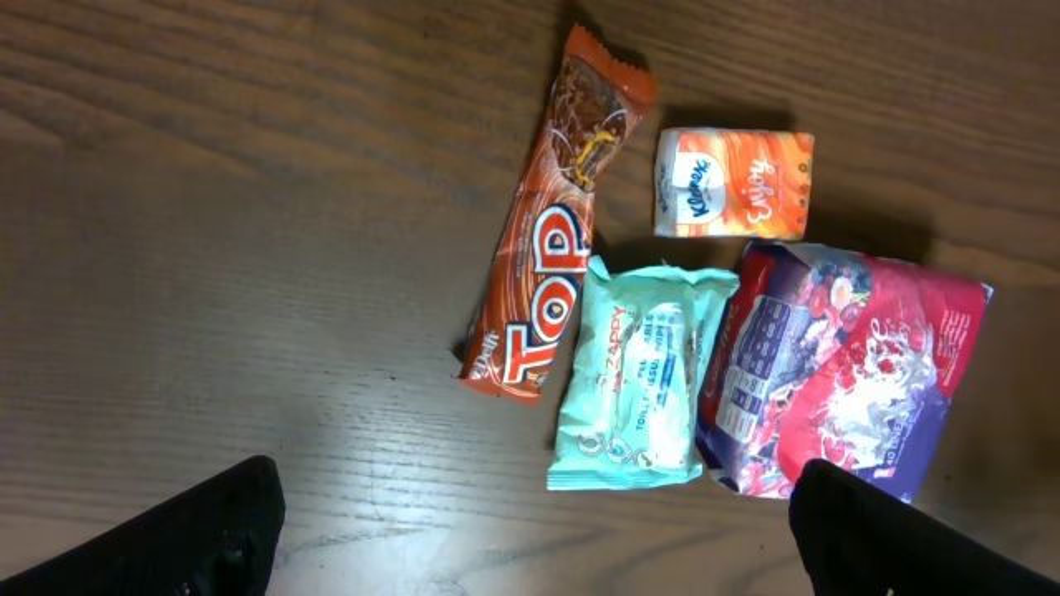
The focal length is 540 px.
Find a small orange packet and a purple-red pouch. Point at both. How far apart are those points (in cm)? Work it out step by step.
Small orange packet: pixel (734, 182), depth ≈ 25.1 cm
Purple-red pouch: pixel (845, 371), depth ≈ 25.5 cm
Gap across the image ≈ 10.4 cm
Depth gap = 25.5 - 25.1 = 0.4 cm
Distance = √(gap across the image² + depth gap²) = √(10.4² + 0.4²) = 10.4 cm
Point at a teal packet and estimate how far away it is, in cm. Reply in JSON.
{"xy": [643, 376], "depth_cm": 26.2}
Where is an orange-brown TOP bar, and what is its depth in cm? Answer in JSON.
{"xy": [544, 250], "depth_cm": 25.3}
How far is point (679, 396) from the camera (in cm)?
26.6
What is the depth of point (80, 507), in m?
0.259
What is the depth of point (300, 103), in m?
0.236
